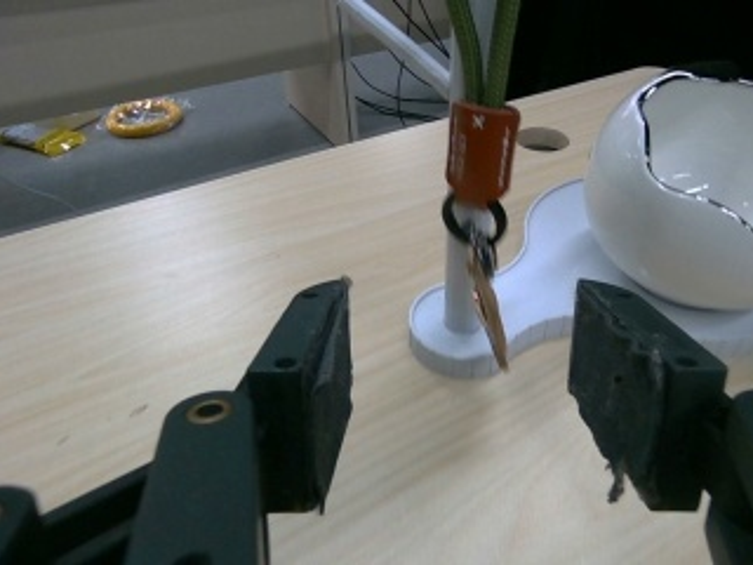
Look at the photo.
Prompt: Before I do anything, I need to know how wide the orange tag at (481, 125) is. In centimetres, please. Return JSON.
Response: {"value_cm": 2.2}

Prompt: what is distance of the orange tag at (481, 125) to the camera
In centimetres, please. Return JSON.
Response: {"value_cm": 17.6}

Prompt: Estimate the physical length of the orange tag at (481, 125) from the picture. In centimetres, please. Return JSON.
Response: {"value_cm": 3.6}

